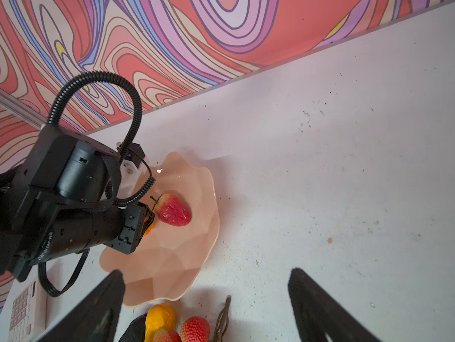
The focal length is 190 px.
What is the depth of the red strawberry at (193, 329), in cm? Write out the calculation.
Real size ≈ 3.8 cm
Endpoints: (181, 329), (210, 329)
Size in pixels = 210 − 181 = 29 px
Depth = focal length × real size / size in pixels = 190 × 3.8 / 29 = 24.9 cm
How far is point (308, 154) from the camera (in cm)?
34.5
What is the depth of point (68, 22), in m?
0.454
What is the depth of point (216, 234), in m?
0.281
